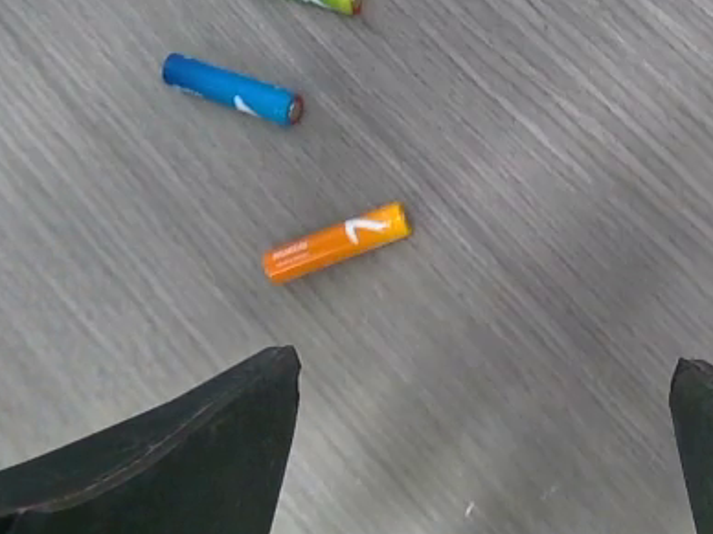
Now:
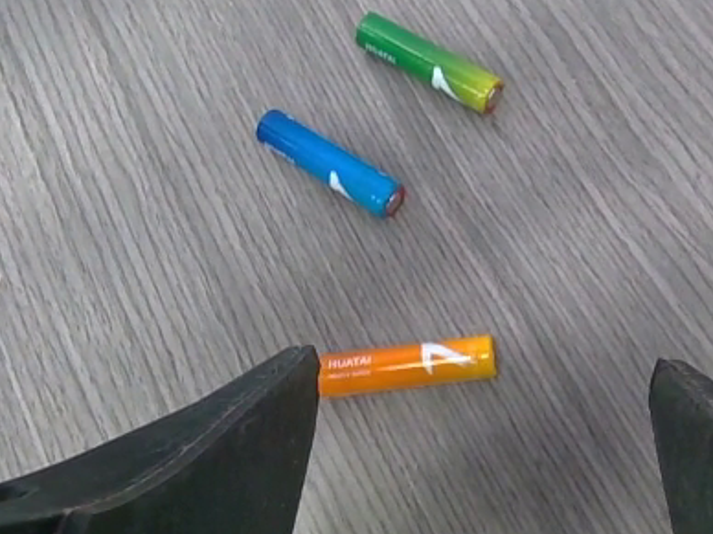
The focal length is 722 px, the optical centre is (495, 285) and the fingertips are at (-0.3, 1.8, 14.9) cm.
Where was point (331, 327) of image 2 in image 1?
[270, 226]
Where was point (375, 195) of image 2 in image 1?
[277, 108]
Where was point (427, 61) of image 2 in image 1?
out of view
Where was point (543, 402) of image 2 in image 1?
[457, 248]
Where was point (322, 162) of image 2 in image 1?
[225, 89]
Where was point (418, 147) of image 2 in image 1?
[304, 57]
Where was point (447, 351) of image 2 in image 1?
[367, 223]
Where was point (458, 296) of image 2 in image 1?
[367, 176]
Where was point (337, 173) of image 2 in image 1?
[240, 96]
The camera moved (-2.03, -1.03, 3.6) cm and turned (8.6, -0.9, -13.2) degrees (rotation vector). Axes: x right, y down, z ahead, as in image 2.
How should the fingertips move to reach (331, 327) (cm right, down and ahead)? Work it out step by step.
Match in image 1: (270, 226)
Lens distortion: small
Without the rotation = (270, 226) rotated by (-8.6, 0.9, 13.2) degrees = (290, 286)
Parallax in x = 290 − 331 = -41 px
Pixels from centre = 290 − 495 = -205 px
Depth = (focal length × move right − pixels from centre × move ahead) ÷ parallax = (722 × (-2.03) − (-205) × 3.6) ÷ (-41) = (-1465.66 − (-738)) ÷ (-41) = -727.66 ÷ (-41) = 17.7 cm
Right of the camera = (x − centre x) × depth ÷ focal length = (331 − 495) × 17.7 ÷ 722 = -4.0 cm
Down from the camera = (y − centre y) × depth ÷ focal length = (327 − 285) × 17.7 ÷ 722 = 1.0 cm
Offset = (right, down, depth) − fingertips = (-4.0, 1.0, 17.7) − (-0.3, 1.8, 14.9) = (-3.7, -0.8, 2.8) cm
If I closed now, would that point be between the fingertips? no
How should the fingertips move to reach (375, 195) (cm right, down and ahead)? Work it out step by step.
Match in image 1: (277, 108)
Lens distortion: small
Without the rotation = (277, 108) rotated by (-8.6, 0.9, 13.2) degrees = (328, 177)
Parallax in x = 328 − 375 = -47 px
Pixels from centre = 328 − 495 = -167 px
Depth = (focal length × move right − pixels from centre × move ahead) ÷ parallax = (722 × (-2.03) − (-167) × 3.6) ÷ (-47) = (-1465.66 − (-601.2)) ÷ (-47) = -864.46 ÷ (-47) = 18.4 cm
Right of the camera = (x − centre x) × depth ÷ focal length = (375 − 495) × 18.4 ÷ 722 = -3.1 cm
Down from the camera = (y − centre y) × depth ÷ focal length = (195 − 285) × 18.4 ÷ 722 = -2.3 cm
Offset = (right, down, depth) − fingertips = (-3.1, -2.3, 18.4) − (-0.3, 1.8, 14.9) = (-2.8, -4.1, 3.5) cm
If I closed now, would that point be between the fingertips? no
